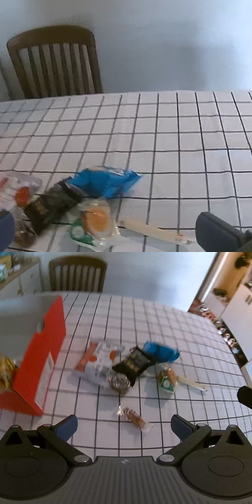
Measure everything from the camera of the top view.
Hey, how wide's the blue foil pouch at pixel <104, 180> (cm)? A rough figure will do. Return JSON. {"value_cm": 4}
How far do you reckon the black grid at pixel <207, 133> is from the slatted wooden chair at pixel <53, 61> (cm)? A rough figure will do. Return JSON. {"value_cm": 92}
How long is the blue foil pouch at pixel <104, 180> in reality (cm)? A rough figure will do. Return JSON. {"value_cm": 9}
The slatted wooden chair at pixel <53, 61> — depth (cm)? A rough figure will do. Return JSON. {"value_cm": 118}
